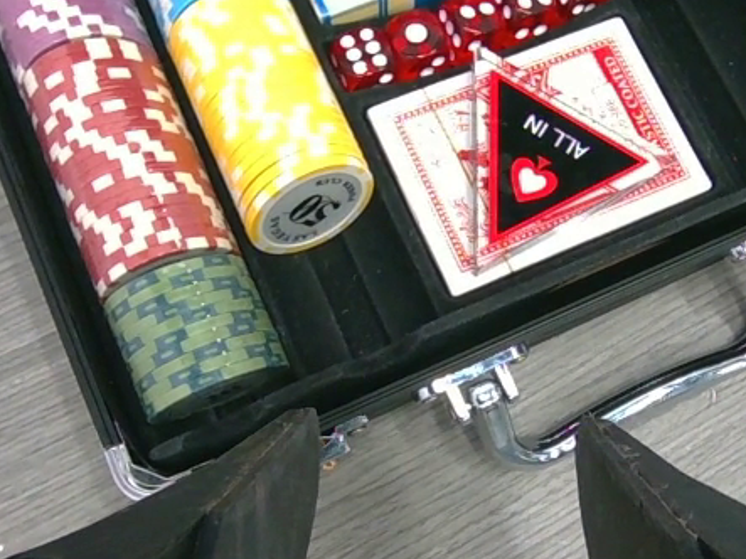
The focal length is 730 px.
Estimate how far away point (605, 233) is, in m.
0.217
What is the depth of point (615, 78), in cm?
23.1
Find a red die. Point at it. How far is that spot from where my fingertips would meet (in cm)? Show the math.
Where the fingertips would meet: at (442, 433), depth ≈ 14.9 cm
Red die: at (361, 51), depth ≈ 22.3 cm
Forward = object depth - fingertip depth = 22.3 - 14.9 = 7.4 cm
Right of the fingertips ≈ -2.7 cm
Down from the fingertips ≈ -10.8 cm
Straight-line distance = √(forward² + right² + down²) = √(7.4² + (-2.7)² + (-10.8)²) = 13.4 cm
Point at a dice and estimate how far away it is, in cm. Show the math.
Position in the image: (415, 31)
Edges: (412, 10), (425, 76)
Size in the image = √((425 - 412)² + (76 - 10)²) = 67 px
True size ≈ 2.1 cm
Depth = focal length · true size / size in the image = 730 · 2.1 / 67 = 22.9 cm
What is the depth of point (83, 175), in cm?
19.0
